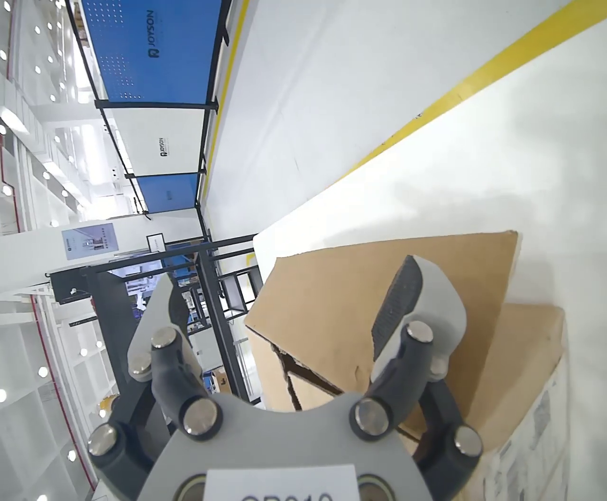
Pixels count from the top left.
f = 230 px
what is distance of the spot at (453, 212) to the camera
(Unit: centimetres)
roughly 20.3 centimetres

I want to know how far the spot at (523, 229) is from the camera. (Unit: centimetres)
roughly 16.3 centimetres

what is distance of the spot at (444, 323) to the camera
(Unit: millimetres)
roughly 77 millimetres

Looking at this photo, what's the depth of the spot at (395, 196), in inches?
roughly 9.8 inches

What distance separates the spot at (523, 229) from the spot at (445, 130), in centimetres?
roughly 10.3 centimetres

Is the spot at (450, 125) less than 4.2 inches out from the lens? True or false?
false

